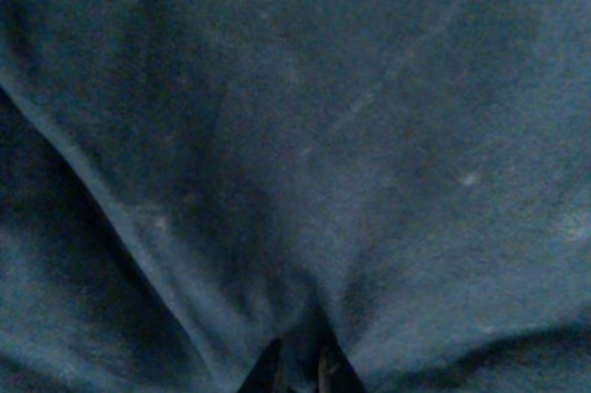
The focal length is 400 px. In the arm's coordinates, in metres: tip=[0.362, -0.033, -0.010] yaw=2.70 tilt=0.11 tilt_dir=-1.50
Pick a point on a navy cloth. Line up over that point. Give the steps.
Navy cloth: at (221, 174)
Going straight down, the gripper lands at: (303, 359)
Gap right in the image ≈ -0.018 m
Gap up in the image ≈ 0.045 m
Image right, in the arm's axes = (cos(yaw), sin(yaw)) = (cos(2.70), sin(2.70)) = (-0.904, 0.427)
Image up, in the arm's axes = (-sin(yaw), cos(yaw)) = (-0.427, -0.904)
Move = gap right × image right + gap up × image up = -0.018 × (-0.904, 0.427) + 0.045 × (-0.427, -0.904) = (-0.003, -0.048) m
Goal = tip + move = (0.362, -0.033) + (-0.003, -0.048) = (0.359, -0.081) m
Distance to move = √((-0.003)² + (-0.048)²) = 0.048 m
Lined up already (within 0.02 m)? 0.048 ≥ 0.02, so no
